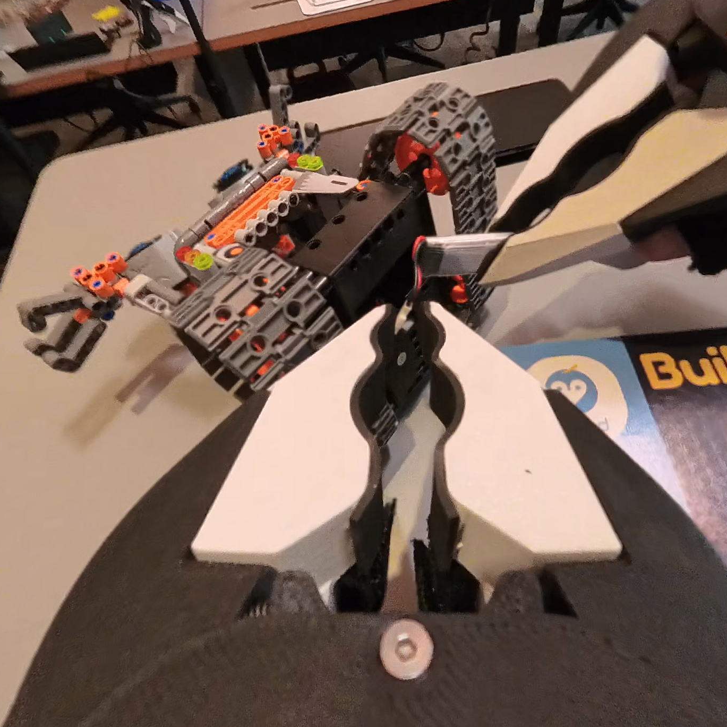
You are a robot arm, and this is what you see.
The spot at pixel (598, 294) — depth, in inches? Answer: Maybe 10.4 inches.
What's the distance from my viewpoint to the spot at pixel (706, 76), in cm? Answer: It's roughly 13.5 centimetres from the lens.
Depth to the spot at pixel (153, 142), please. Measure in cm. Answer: About 46.2 centimetres from the camera.
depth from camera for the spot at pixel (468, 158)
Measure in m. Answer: 0.178 metres from the camera.
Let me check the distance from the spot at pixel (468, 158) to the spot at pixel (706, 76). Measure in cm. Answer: They're about 8.7 centimetres apart.
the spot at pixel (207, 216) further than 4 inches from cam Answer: yes
